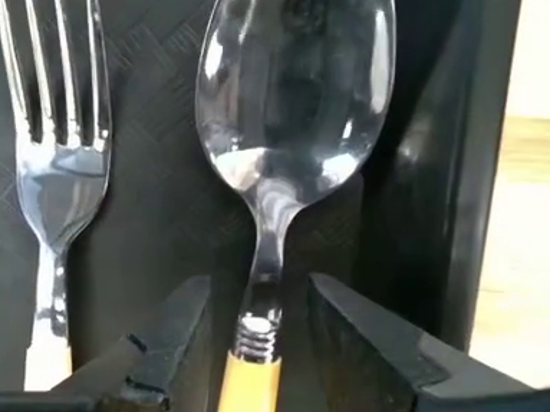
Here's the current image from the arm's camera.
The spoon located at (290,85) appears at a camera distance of 9.9 cm.
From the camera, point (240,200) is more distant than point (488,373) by 4.8 cm.
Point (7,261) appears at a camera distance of 11.5 cm.
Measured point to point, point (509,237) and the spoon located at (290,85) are 6.8 cm apart.
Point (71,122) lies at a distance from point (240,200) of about 4.5 cm.
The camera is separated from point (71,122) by 10.8 cm.
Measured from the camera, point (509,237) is 12.3 cm away.
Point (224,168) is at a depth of 10.3 cm.
